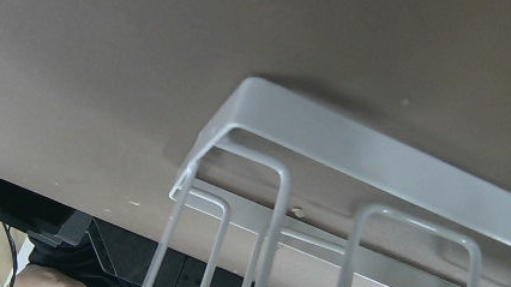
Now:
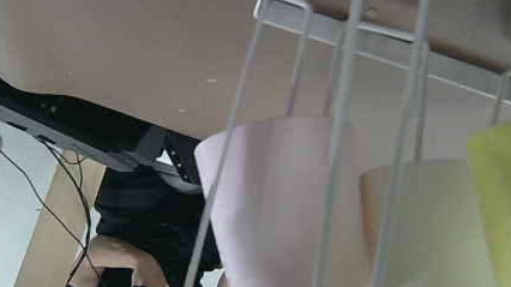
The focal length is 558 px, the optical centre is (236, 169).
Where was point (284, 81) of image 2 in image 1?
[210, 222]
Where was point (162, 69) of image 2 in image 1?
[82, 184]
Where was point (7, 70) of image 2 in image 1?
out of view
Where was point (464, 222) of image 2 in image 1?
out of view
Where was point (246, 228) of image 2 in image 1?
out of view
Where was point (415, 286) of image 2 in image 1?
out of view
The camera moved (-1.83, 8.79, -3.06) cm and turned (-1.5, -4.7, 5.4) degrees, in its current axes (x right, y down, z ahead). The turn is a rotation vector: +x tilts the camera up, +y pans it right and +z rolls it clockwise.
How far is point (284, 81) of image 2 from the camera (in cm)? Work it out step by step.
In image 1: (210, 222)
Lens distortion: small
Without the rotation = (210, 222) rotated by (1.5, 4.7, -5.4) degrees = (260, 207)
Disparity in y = 207 - 81 = 126 px
Pixels from centre = 207 - 169 = 38 px
Depth = (focal length * move down - pixels from centre * move ahead) / disparity = (558 * 8.79 - 38 * (-3.06)) / 126 = (4904.82 - (-116.28)) / 126 = 5021.1 / 126 = 39.9 cm
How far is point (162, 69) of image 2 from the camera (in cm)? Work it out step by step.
In image 1: (82, 184)
Lens distortion: small
Without the rotation = (82, 184) rotated by (1.5, 4.7, -5.4) degrees = (132, 181)
Disparity in y = 181 - 69 = 112 px
Pixels from centre = 181 - 169 = 12 px
Depth = (focal length * move down - pixels from centre * move ahead) / disparity = (558 * 8.79 - 12 * (-3.06)) / 112 = (4904.82 - (-36.72)) / 112 = 4941.54 / 112 = 44.1 cm
